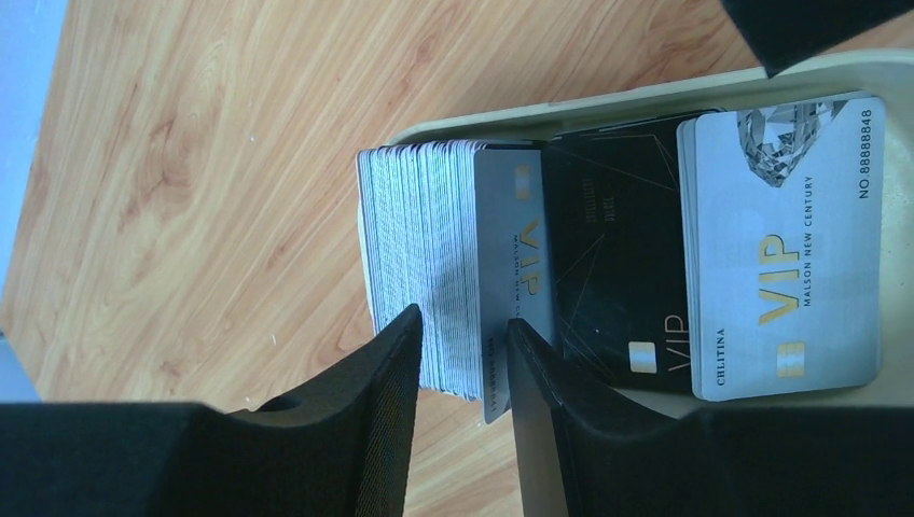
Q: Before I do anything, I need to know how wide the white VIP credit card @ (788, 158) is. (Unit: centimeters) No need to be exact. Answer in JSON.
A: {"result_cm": 5}
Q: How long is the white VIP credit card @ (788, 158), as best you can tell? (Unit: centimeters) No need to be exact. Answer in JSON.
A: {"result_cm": 9}
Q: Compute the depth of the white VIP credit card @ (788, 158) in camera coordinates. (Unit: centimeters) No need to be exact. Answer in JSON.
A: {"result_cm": 13}
